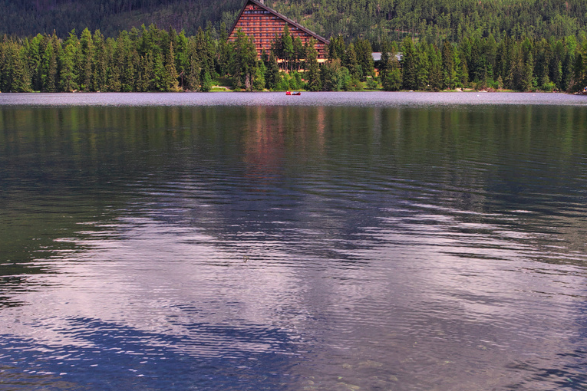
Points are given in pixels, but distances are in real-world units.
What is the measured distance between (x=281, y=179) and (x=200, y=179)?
384cm

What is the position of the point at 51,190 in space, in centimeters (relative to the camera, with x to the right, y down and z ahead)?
(-993, -12, 3123)

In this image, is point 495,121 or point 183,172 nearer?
point 183,172

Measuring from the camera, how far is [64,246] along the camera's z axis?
67.1 feet

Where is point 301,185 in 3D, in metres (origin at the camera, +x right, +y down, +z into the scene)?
(0.39, -0.39, 31.74)

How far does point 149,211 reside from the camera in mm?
26036

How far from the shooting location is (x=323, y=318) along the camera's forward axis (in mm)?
13284

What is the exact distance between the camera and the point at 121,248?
1994 cm

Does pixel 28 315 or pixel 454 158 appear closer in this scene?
pixel 28 315

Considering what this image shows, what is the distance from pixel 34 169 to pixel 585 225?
91.4ft

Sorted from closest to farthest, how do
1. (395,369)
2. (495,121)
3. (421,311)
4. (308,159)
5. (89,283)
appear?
(395,369) < (421,311) < (89,283) < (308,159) < (495,121)

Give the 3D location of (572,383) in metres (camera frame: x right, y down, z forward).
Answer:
(4.00, 2.70, 9.70)

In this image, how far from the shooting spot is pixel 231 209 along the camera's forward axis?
86.2 ft

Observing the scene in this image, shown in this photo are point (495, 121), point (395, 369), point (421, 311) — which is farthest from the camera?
point (495, 121)

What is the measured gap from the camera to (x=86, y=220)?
2453cm

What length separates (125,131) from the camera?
65.3 metres

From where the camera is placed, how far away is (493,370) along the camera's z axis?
1032 cm

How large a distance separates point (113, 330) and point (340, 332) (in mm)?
4054

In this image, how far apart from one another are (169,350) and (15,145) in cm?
4444

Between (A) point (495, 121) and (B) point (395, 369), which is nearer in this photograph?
(B) point (395, 369)

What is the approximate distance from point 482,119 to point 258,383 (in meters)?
70.6

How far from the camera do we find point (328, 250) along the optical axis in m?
19.2

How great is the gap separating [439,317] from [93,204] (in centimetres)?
1817
